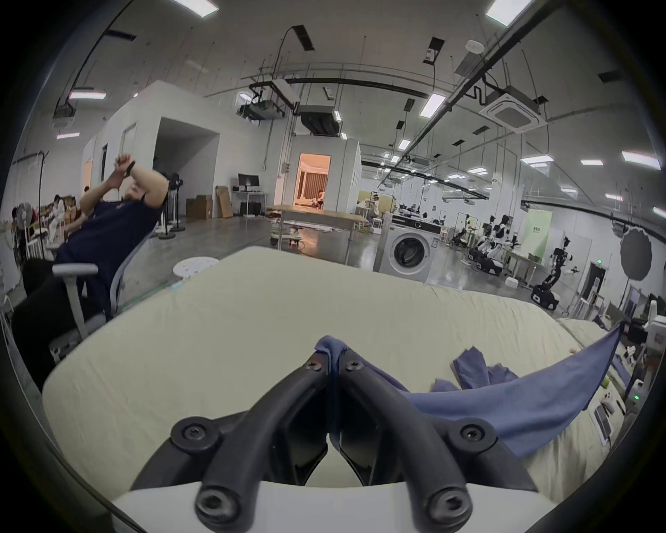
Compared with the spot at (254, 169), is the spot at (188, 198) farther from the camera? Answer yes or no.
No.
Which one is deeper in the image, the spot at (479, 188) or the spot at (478, 241)?
The spot at (479, 188).
Need depth of the spot at (306, 154) from the camera. Answer in m. Roughly is fine.
6.4 m.
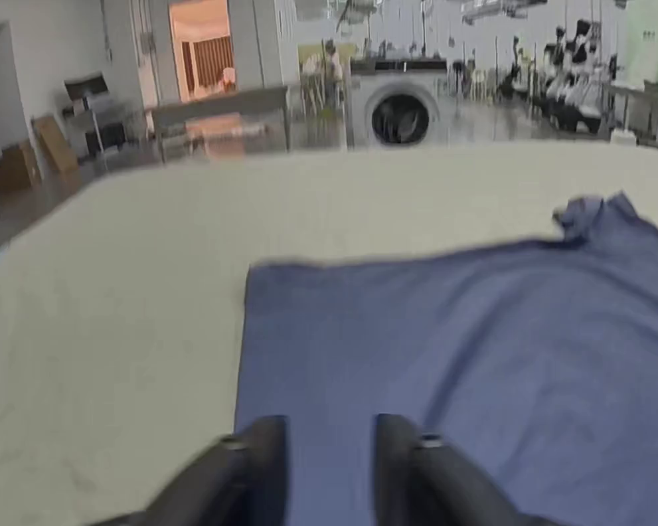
Compared with the spot at (289, 157), is the spot at (68, 135) farther from the camera? Answer yes or no.
Yes.
Which one is deeper in the image, the spot at (56, 433) or the spot at (101, 112)?
The spot at (101, 112).
Need depth of the spot at (147, 50) from the camera. Answer in m. Roughly is fine.
5.4 m.
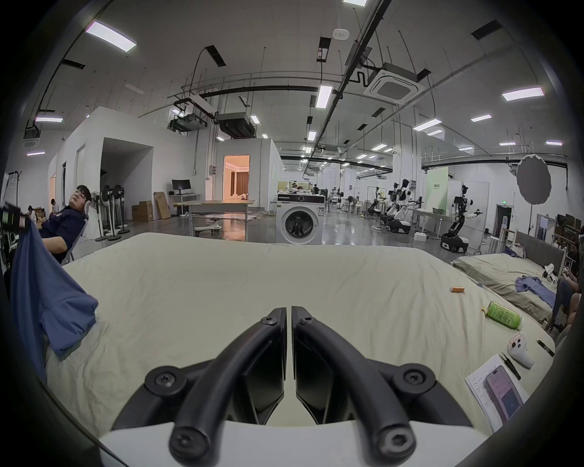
Which one is deeper in the image, the spot at (209, 170) or the spot at (321, 157)?
The spot at (321, 157).
Need depth of the spot at (387, 159) from the camera. Answer in m. Roughly is fine.
7.4 m.
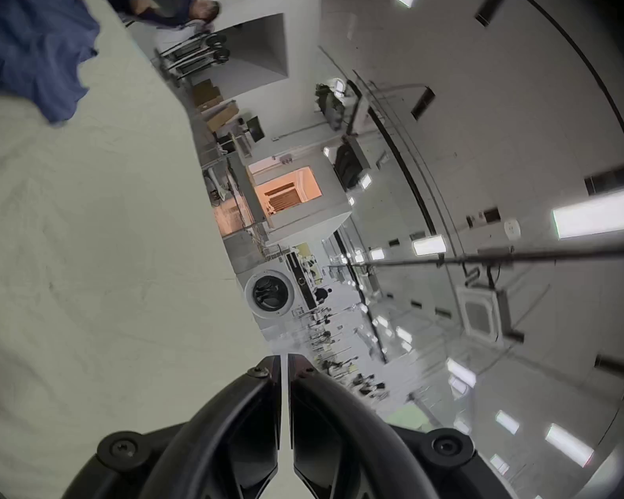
Which one is deeper in the image, the spot at (448, 270) or the spot at (258, 250)?
The spot at (448, 270).
Need depth of the spot at (407, 152) from the camera. Answer in m. Roughly is fine.
6.0 m.
